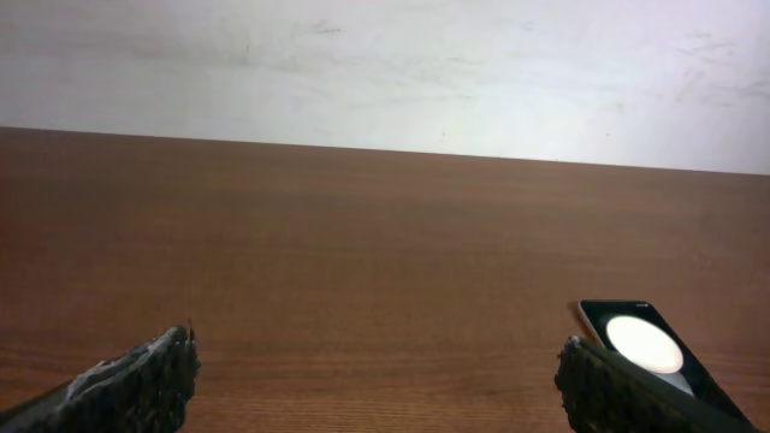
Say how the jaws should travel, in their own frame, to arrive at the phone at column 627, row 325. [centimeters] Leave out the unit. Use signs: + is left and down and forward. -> (-20.8, 15.8, 18.8)
